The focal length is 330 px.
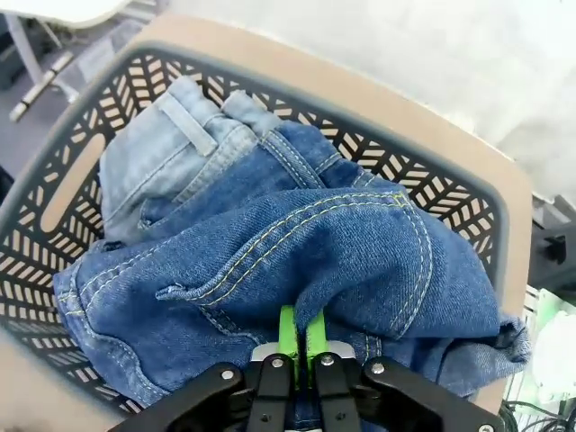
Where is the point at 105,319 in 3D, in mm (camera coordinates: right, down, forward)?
(-78, 44, 122)

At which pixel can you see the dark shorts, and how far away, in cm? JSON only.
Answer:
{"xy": [297, 253], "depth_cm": 11.8}

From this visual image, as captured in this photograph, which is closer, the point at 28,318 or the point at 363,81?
the point at 28,318

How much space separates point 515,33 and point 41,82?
2.194 m

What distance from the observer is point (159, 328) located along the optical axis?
0.126 meters

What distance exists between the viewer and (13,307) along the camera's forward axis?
6.18 inches

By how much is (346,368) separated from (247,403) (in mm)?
33

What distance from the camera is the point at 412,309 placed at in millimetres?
118

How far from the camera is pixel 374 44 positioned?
1.313 metres

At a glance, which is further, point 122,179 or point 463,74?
point 463,74

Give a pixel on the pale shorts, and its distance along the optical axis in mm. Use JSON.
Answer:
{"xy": [163, 153], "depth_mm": 199}

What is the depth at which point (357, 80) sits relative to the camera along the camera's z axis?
38.3cm

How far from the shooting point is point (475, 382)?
0.124 m

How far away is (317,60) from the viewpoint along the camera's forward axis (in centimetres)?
38.5

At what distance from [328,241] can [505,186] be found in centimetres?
38.0

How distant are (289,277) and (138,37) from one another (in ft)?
1.327

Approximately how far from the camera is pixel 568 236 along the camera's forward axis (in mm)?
1164

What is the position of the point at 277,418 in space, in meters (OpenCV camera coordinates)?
(-0.003, 0.054, 0.077)

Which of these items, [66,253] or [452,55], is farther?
[452,55]
